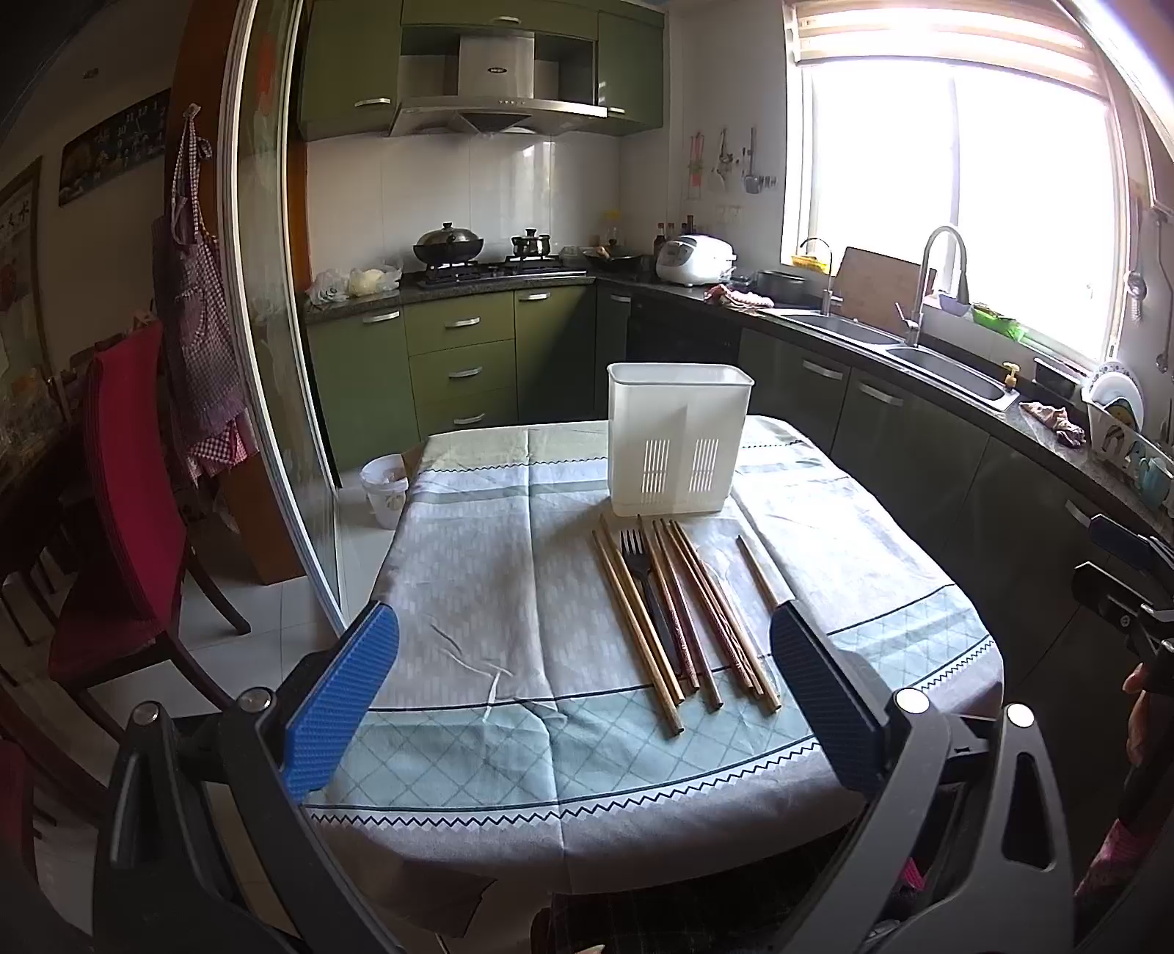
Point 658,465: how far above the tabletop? It's 6.6 cm up.
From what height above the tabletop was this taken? It's 29.9 cm up.
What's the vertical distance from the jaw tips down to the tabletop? The drop is 20.1 cm.
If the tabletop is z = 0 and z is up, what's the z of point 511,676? It's 0.0 cm up.
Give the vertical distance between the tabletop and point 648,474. Its height is 5.5 cm.
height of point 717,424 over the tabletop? Its height is 11.4 cm.
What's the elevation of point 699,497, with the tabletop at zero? It's 2.2 cm up.
